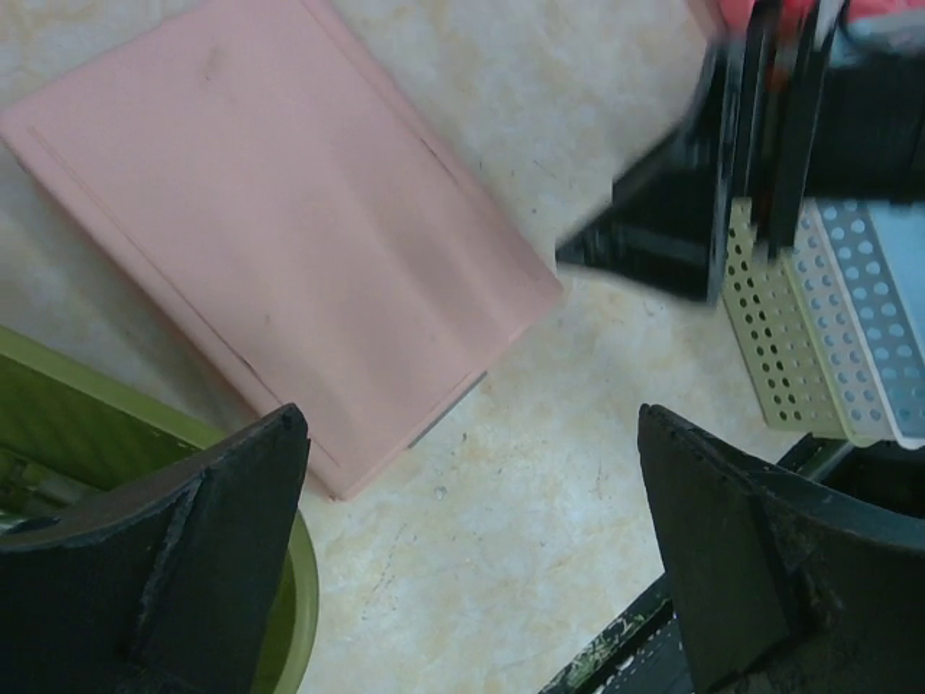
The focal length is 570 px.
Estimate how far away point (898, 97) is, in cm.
20.2
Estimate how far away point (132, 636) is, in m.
0.07
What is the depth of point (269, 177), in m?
0.32
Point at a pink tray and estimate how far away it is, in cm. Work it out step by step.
Position in the image: (239, 155)
Edges: (135, 40), (463, 393)
Size in the image = sqrt((463 - 135)**2 + (393 - 40)**2) = 482 px
Real size ~ 26.2 cm
Depth = focal length * real size / size in the image = 570 * 26.2 / 482 = 31.0 cm
